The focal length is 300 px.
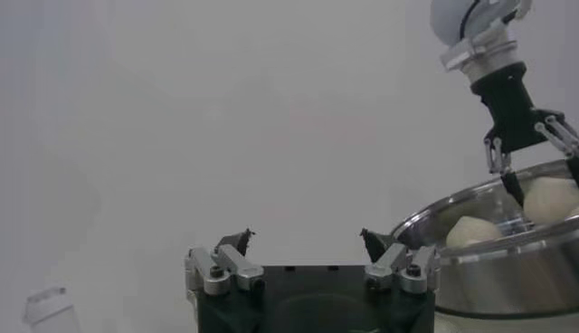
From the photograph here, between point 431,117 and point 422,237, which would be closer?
point 422,237

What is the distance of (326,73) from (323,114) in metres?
0.10

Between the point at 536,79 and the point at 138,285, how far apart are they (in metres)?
1.02

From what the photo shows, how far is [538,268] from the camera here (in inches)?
10.57

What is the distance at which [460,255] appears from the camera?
296 mm

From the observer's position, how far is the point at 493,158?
1.369 feet

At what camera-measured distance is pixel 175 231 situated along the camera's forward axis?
64.5 cm

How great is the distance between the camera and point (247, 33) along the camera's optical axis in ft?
2.19

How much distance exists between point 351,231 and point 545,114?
0.42m

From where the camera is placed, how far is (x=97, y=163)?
0.63 meters

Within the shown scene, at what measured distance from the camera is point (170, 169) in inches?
25.36

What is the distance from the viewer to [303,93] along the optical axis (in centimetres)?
68.4

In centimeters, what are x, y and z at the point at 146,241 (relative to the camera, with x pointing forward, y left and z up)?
(63.7, 31.1, -15.8)

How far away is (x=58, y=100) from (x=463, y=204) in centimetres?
81.2

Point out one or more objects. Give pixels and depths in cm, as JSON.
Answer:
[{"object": "steamer", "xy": [488, 244], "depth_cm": 28.4}]

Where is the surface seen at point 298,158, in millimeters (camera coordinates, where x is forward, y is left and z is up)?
(677, -18, 20)

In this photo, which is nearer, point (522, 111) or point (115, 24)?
point (522, 111)

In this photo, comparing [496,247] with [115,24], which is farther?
[115,24]
